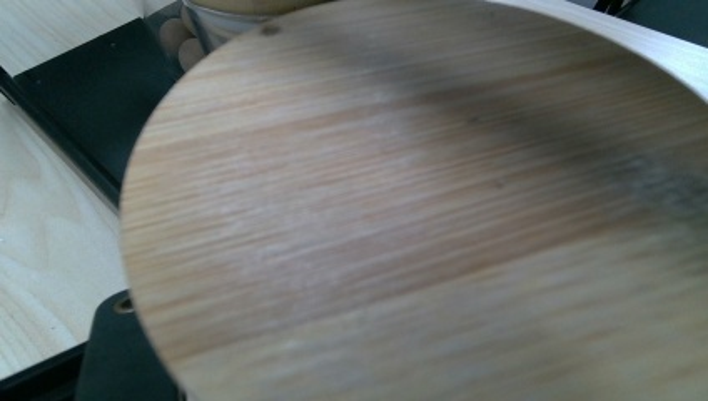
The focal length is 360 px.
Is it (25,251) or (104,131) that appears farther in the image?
(104,131)

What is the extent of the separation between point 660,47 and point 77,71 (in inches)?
14.83

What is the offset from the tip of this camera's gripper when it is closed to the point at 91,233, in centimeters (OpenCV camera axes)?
(-12.9, 0.9, 5.3)

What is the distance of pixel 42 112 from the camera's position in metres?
0.188

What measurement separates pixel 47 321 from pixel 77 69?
151mm

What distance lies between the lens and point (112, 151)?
180mm

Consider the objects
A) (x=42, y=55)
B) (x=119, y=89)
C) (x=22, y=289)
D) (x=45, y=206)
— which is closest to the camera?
(x=22, y=289)

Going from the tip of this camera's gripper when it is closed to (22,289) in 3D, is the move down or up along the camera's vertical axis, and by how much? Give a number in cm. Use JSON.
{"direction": "down", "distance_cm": 3.1}

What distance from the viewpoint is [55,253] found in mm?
159

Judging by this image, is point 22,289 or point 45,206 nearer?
point 22,289

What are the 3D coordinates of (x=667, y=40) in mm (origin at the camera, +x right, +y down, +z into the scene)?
(219, -111, 252)

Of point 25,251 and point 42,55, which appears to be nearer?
point 25,251

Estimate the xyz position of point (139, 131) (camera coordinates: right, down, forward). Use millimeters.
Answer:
(-111, -36, 188)

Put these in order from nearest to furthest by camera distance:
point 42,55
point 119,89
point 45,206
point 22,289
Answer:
point 22,289 → point 45,206 → point 119,89 → point 42,55

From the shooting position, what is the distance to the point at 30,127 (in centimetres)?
20.2

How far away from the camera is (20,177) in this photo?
0.598 ft

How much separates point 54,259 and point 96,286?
2.6cm

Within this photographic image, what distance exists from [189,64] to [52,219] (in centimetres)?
10.0

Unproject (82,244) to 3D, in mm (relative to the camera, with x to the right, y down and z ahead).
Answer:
(-122, 20, 162)

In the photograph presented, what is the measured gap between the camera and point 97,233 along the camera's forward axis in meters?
0.165

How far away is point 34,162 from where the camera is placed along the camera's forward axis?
0.616ft

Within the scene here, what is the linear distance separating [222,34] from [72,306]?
126 mm

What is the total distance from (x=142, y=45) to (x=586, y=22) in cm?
30.7

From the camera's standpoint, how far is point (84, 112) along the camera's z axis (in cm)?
19.5

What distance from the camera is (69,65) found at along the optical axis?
0.707 feet

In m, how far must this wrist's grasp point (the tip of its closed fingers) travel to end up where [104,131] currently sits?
0.163
